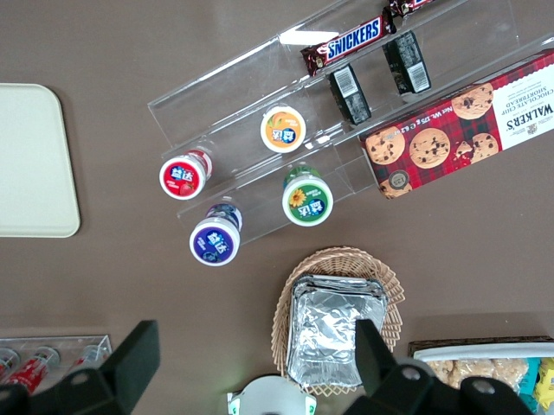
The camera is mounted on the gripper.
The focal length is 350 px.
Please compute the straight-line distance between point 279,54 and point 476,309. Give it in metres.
about 0.589 metres

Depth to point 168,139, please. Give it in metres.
about 0.562 metres

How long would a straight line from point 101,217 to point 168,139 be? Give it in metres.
about 0.189 metres

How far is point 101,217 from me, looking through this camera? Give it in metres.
about 0.607 metres

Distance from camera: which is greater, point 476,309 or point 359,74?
point 476,309

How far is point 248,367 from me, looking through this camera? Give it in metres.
about 0.696 metres

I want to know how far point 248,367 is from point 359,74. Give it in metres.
about 0.588 metres

